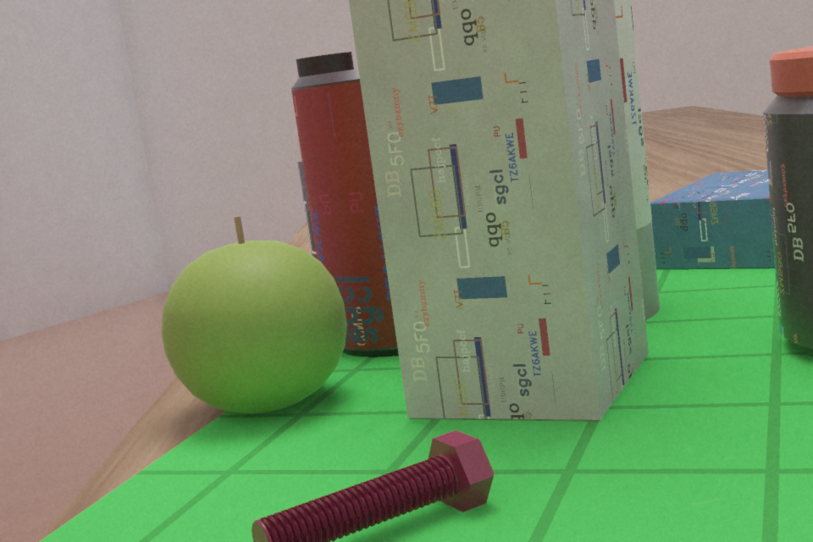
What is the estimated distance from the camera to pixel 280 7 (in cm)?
377.8

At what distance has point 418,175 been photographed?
1.165 feet

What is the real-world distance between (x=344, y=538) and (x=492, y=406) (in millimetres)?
92

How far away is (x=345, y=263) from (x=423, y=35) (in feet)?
0.457

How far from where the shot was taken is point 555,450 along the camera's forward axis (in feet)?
1.081

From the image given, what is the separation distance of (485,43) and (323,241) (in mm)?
155

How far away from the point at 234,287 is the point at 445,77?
0.105 metres

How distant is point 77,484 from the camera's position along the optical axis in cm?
232.2

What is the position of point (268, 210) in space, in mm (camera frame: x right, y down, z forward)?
(-515, -227, 4057)

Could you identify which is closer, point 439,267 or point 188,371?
point 439,267

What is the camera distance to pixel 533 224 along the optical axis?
0.343 m

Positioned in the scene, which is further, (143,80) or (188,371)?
(143,80)

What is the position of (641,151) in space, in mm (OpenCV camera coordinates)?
(100, -51, 463)

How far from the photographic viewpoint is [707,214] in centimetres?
54.3

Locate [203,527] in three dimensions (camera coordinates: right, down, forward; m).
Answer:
(-0.058, 0.073, 0.307)

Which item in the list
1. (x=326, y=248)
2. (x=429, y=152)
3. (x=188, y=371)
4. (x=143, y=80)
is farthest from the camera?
(x=143, y=80)

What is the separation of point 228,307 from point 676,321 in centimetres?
19.4

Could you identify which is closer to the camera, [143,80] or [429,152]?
[429,152]

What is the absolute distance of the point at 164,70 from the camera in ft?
14.014

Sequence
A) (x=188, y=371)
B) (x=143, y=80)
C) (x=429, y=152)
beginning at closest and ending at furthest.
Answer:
(x=429, y=152), (x=188, y=371), (x=143, y=80)

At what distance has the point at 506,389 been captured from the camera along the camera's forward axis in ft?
1.178

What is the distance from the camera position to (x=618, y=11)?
445mm

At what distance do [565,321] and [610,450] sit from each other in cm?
4.5
